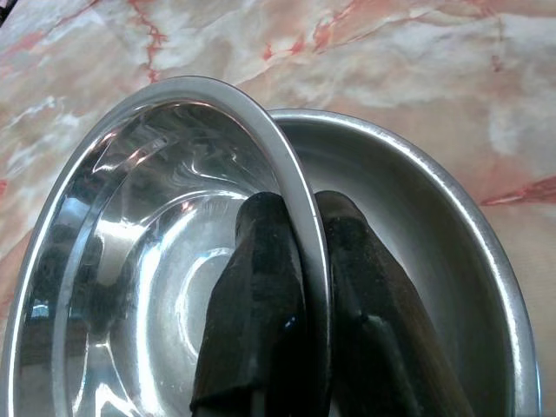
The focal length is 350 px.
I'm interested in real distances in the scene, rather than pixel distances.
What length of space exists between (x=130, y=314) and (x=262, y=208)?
10.9 cm

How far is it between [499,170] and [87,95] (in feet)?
1.122

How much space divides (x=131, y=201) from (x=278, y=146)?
0.328 ft

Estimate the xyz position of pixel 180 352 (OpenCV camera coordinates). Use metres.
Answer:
(-0.039, 0.059, 0.142)

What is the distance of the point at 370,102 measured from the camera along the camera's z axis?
0.192m

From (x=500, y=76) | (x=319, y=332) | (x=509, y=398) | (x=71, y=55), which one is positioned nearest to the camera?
(x=319, y=332)

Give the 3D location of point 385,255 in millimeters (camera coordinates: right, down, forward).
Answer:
(20, 9, 64)

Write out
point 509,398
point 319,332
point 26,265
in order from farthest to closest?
point 26,265 → point 509,398 → point 319,332

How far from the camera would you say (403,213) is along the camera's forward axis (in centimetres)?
14.0

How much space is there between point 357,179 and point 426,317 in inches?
3.93

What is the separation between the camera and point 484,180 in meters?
0.147

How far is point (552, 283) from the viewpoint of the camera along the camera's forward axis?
0.385 ft

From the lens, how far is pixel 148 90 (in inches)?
4.70

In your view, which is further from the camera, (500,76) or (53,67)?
(53,67)

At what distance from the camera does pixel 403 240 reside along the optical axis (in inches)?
5.46

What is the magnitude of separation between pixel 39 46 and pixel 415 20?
479 mm

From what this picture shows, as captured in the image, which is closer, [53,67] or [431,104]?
[431,104]

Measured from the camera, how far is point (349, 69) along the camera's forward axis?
213 millimetres

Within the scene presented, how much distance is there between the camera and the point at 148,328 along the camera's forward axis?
0.493ft

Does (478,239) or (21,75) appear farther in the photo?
(21,75)

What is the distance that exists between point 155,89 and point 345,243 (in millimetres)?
87

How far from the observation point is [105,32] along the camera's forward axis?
39.7cm

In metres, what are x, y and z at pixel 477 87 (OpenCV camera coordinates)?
(0.099, -0.059, 0.172)
